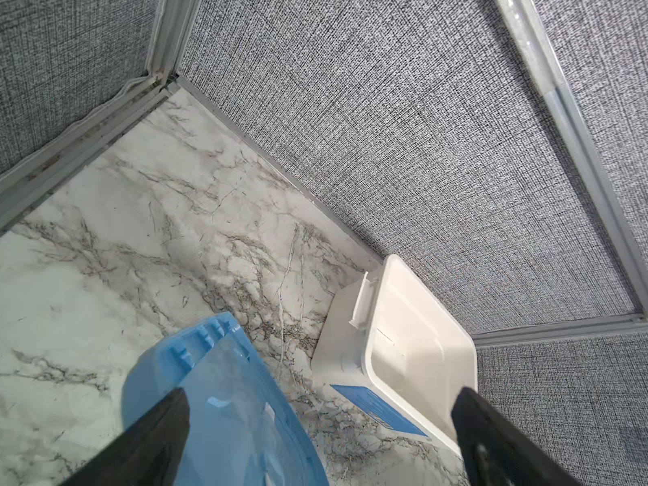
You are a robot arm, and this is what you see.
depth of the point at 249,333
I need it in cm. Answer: 46.3 cm
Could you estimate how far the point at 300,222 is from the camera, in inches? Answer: 24.9 in
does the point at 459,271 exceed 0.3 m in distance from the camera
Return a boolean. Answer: true
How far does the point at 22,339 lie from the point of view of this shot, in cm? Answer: 29.3 cm
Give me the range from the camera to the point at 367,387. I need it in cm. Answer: 42.4 cm
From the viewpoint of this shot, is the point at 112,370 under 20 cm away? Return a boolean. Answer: false
